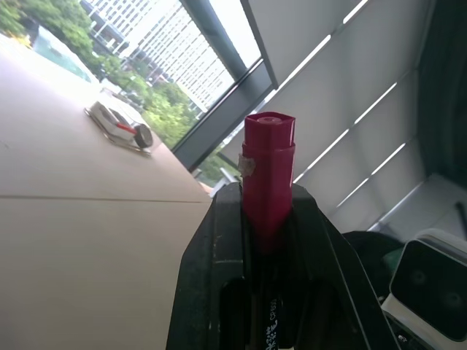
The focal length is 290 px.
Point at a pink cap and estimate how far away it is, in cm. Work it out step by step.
Position in the image: (268, 168)
Opposite edges: (261, 249), (270, 112)
Span in pixels = √((270 − 261)² + (249 − 112)²) = 137 px
Actual span ≈ 3.4 cm
Depth = focal length × actual span ÷ span in pixels = 290 × 3.4 ÷ 137 = 7.2 cm
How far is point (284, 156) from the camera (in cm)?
6.6
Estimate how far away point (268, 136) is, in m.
0.065
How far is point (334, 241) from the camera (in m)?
0.065
